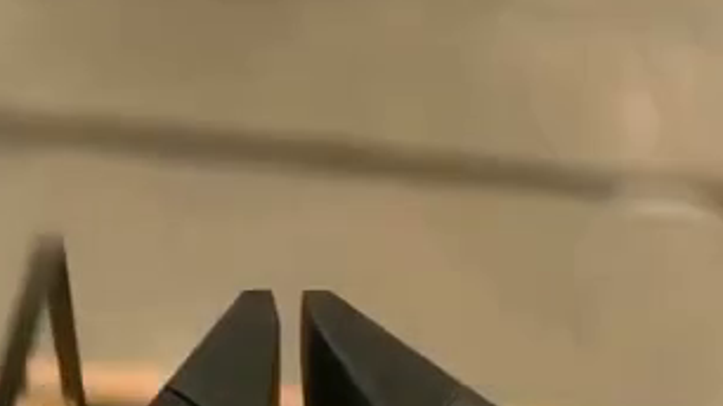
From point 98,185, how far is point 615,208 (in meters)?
1.105

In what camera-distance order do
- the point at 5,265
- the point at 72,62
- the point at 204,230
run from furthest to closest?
the point at 72,62 > the point at 204,230 > the point at 5,265

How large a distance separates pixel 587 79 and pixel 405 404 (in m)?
2.094

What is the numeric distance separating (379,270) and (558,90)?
76.4 cm

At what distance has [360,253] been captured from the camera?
156.3cm

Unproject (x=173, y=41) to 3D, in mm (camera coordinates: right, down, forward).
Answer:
(-477, -411, 1913)

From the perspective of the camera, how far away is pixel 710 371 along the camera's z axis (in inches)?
59.67

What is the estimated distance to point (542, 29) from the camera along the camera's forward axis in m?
2.186

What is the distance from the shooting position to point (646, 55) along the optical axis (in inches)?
85.31

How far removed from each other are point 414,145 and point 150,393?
1.425 m

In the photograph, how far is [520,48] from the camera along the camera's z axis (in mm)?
2113

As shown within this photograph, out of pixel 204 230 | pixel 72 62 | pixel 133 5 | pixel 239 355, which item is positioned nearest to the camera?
pixel 239 355

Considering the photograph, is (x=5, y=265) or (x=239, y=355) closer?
(x=239, y=355)

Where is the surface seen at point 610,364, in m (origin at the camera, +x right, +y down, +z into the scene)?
(0.441, 0.293, 1.489)

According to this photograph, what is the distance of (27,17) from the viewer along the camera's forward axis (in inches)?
74.32

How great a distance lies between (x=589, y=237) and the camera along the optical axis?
169.7 cm

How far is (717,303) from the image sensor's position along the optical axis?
1630mm

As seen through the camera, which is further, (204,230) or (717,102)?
(717,102)

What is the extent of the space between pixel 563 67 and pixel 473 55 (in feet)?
0.750

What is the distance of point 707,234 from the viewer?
1759 mm

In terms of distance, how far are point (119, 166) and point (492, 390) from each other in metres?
0.872

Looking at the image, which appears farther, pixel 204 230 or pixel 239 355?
pixel 204 230

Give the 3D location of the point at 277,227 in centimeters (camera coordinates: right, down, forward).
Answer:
(-17.4, 5.0, 156.9)
